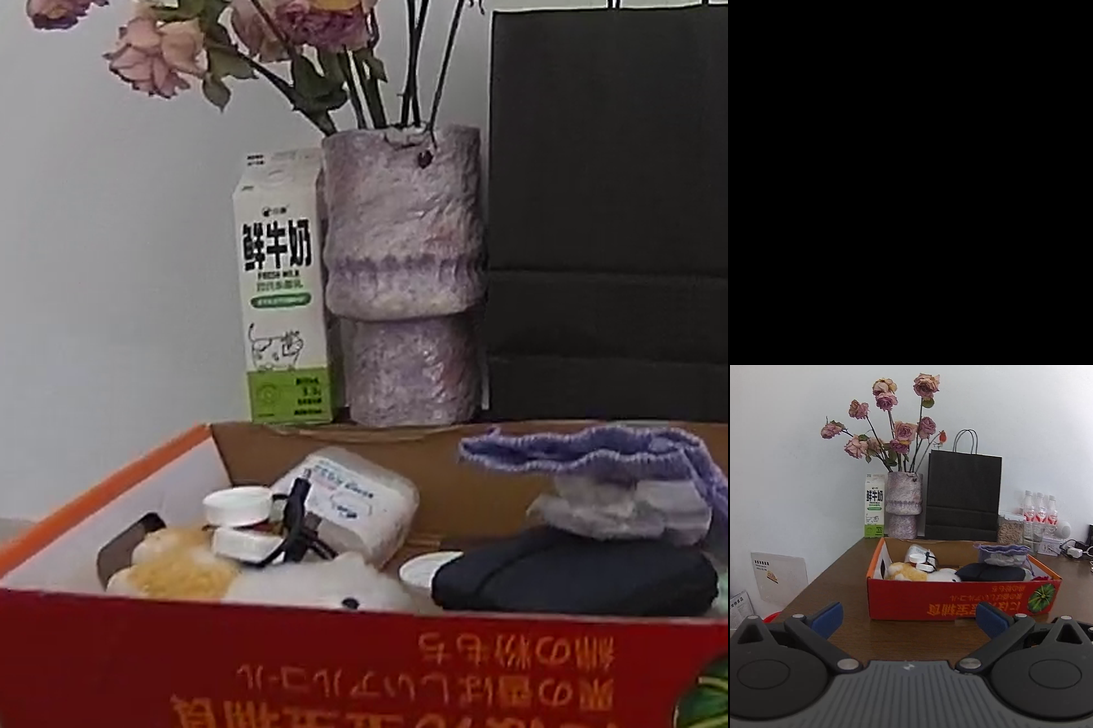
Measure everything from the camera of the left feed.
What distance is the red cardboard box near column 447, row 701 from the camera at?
about 28.7 cm
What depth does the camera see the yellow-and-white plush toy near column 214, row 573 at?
about 37.0 cm
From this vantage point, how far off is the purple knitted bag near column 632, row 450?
about 31.1 cm
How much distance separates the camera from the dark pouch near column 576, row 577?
about 31.4 cm
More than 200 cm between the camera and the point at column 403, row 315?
no
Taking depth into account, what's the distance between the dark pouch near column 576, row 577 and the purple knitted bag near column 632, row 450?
about 4.8 cm
